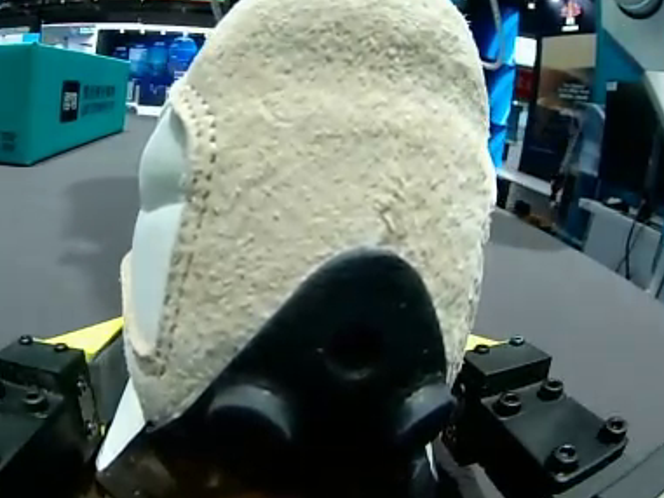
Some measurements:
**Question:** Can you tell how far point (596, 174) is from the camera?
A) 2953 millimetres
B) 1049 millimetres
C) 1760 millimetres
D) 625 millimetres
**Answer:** C)

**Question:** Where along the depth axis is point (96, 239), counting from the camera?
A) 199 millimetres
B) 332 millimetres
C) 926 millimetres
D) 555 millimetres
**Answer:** A)

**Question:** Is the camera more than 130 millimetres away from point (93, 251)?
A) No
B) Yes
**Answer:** B)

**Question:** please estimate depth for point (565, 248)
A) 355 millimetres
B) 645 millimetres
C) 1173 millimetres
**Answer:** A)

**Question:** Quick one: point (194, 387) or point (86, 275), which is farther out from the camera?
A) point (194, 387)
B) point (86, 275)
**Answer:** B)

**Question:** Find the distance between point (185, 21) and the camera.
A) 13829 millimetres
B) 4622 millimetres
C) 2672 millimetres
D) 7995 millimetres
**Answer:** B)

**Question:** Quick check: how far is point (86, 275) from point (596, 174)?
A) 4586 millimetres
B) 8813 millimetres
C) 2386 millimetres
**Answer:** C)

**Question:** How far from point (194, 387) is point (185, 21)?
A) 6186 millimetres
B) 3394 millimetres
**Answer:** A)

